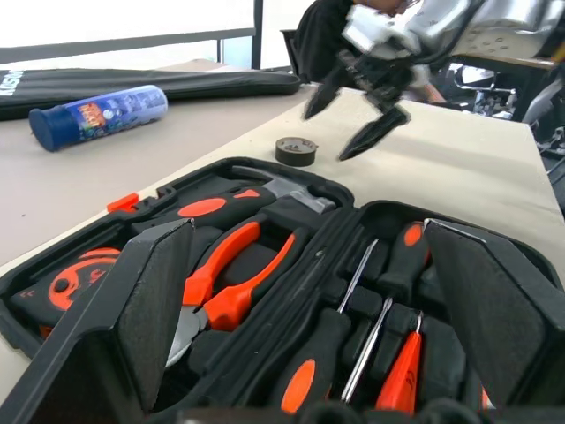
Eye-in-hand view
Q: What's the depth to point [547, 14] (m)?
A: 0.279
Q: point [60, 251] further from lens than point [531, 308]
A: Yes.
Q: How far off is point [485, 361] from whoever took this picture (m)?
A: 0.073
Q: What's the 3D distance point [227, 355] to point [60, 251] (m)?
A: 0.131
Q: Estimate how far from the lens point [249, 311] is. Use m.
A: 0.196
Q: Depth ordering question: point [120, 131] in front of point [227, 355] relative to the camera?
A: No.
